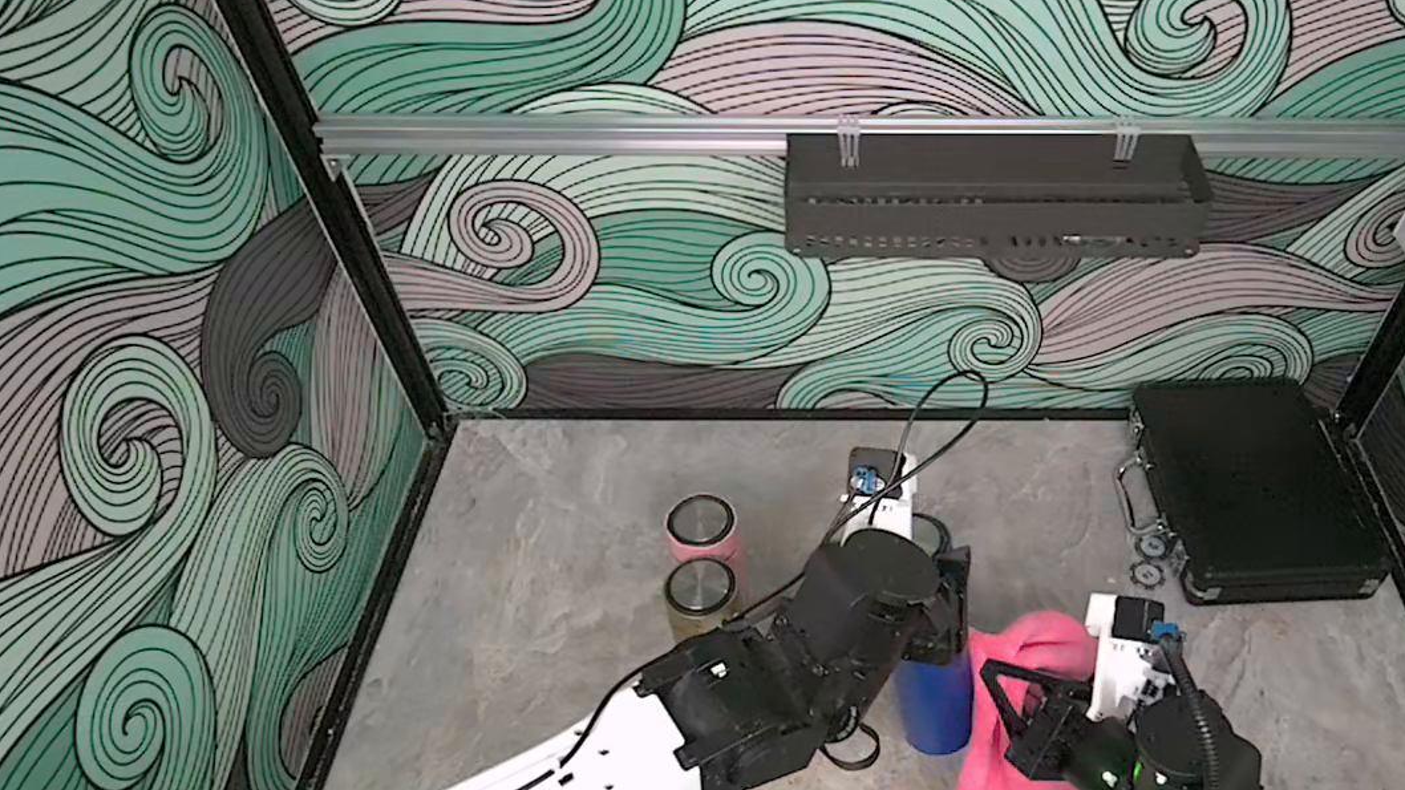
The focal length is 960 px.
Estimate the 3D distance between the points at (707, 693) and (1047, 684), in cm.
29.7
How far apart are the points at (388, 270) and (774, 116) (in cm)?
49.2
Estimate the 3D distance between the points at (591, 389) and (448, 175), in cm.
32.4
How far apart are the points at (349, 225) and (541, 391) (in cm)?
30.3
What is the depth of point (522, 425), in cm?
122.3
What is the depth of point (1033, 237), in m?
0.929
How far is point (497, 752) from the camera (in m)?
0.943
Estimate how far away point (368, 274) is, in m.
1.086
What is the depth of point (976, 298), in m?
1.153
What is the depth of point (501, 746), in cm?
94.6
